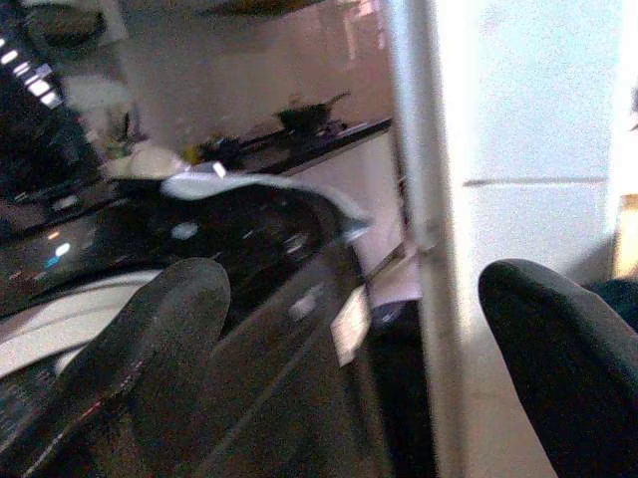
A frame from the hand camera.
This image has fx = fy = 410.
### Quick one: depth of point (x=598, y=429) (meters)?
I'd say 0.062 m.

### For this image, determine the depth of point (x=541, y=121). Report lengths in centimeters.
I'd estimate 33.3 cm.

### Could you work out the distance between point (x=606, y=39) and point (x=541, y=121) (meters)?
It comes to 0.068 m.

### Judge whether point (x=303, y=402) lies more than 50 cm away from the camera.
No.

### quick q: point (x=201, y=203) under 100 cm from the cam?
Yes.

